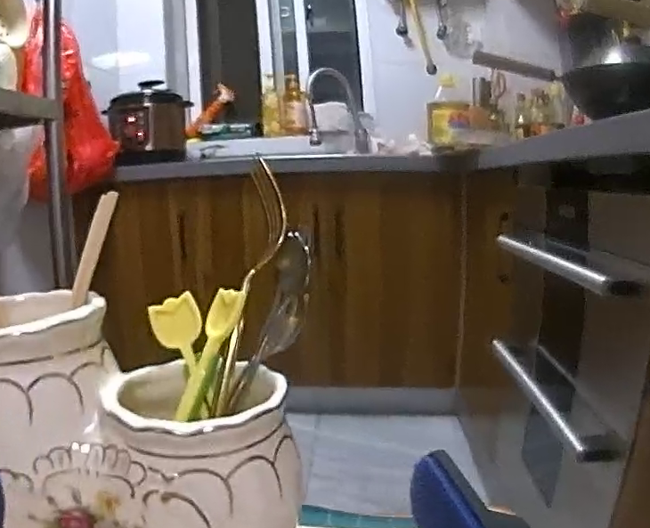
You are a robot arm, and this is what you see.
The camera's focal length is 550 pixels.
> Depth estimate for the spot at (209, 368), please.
248 millimetres
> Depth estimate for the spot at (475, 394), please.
1407 millimetres
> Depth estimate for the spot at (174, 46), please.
2069 millimetres
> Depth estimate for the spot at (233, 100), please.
2231 millimetres
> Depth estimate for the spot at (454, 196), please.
1565 millimetres
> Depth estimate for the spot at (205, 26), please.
2198 millimetres
